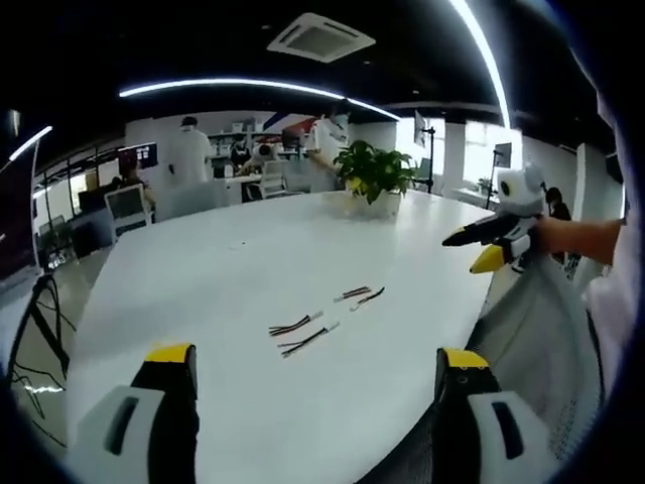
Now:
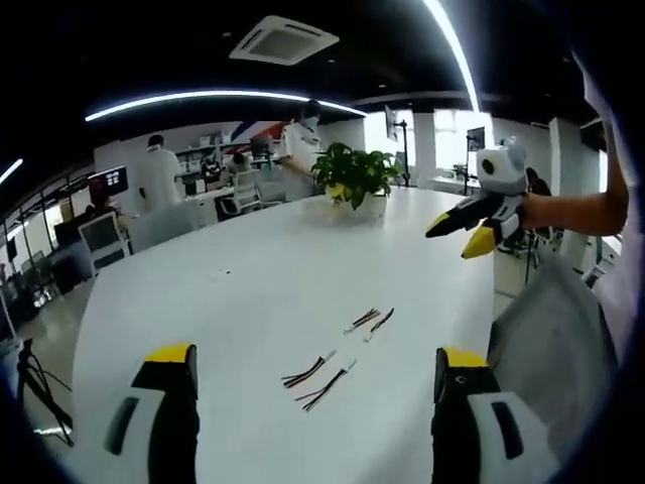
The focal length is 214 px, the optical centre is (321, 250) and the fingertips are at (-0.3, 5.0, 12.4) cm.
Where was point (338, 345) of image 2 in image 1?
[325, 309]
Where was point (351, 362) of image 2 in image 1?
[333, 324]
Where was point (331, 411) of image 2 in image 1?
[305, 360]
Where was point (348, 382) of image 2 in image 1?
[328, 339]
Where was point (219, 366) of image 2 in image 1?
[217, 316]
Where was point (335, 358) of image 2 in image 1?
[320, 319]
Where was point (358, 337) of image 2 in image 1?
[345, 306]
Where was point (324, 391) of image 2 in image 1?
[303, 343]
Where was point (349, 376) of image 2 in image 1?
[330, 335]
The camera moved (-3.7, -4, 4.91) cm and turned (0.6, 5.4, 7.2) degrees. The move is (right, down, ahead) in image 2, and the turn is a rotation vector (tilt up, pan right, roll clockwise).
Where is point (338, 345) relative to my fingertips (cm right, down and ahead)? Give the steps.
In image 1: (325, 309)
Lens distortion: too large to triangulate
Depth by eye ≈ 30.0 cm
Right of the camera ≈ 2.6 cm
Down from the camera ≈ 14.4 cm
Offset = (right, down, depth) - fingertips = (2.6, 14.4, 30.0) - (-0.3, 5.0, 12.4) = (2.9, 9.4, 17.6) cm
Would closing now pinch that exact spot? no
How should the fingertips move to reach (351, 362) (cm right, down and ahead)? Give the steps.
In image 1: (333, 324)
Lens distortion: too large to triangulate
Depth by eye ≈ 26.9 cm
Right of the camera ≈ 4.2 cm
Down from the camera ≈ 15.7 cm
Offset = (right, down, depth) - fingertips = (4.2, 15.7, 26.9) - (-0.3, 5.0, 12.4) = (4.5, 10.7, 14.5) cm
Would closing now pinch that exact spot? no
